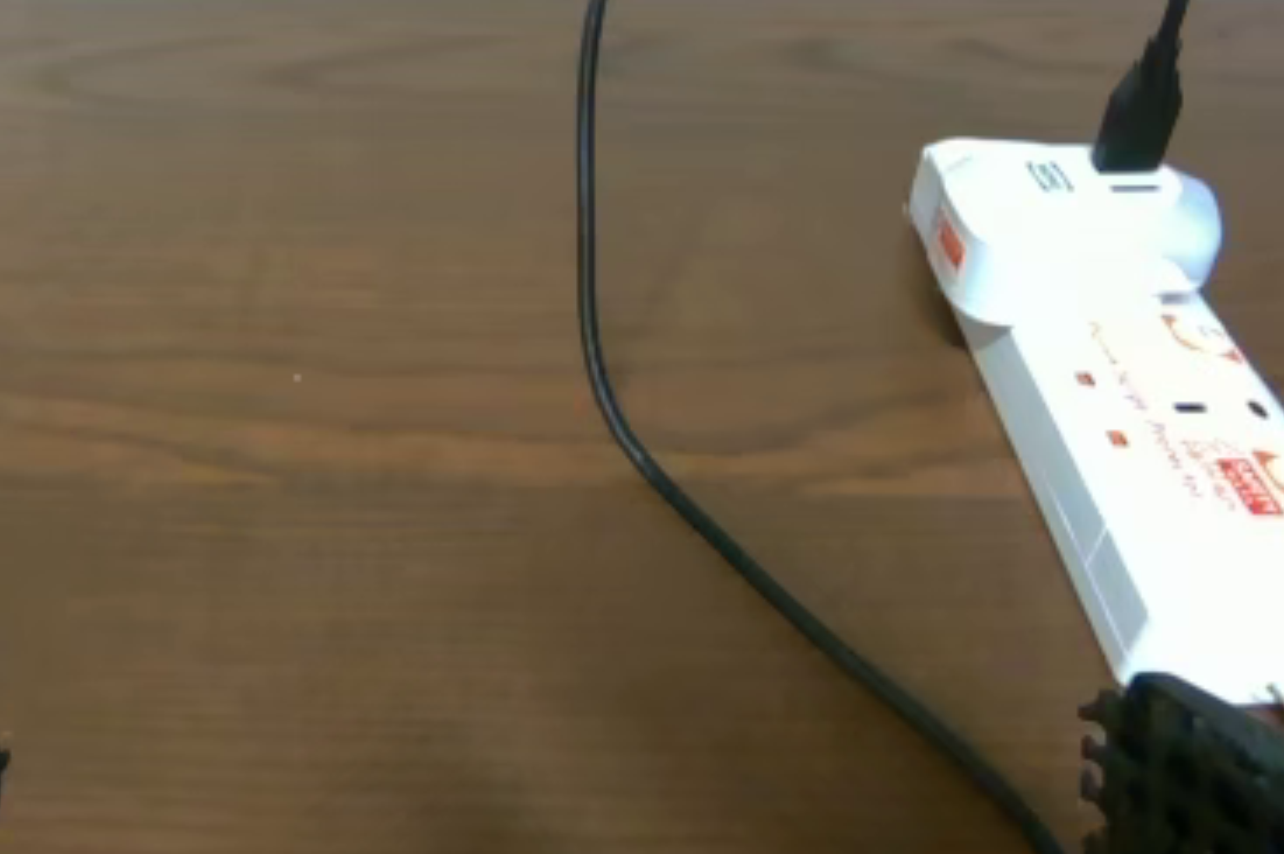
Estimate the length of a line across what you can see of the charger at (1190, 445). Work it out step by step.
Physical size ≈ 6.2 cm
Edges: (1047, 520), (1277, 400)
Size in pixels = √((1277 - 1047)² + (520 - 400)²) = 259 px
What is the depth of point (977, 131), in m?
0.438
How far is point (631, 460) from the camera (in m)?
0.304
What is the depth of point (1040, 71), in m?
0.473
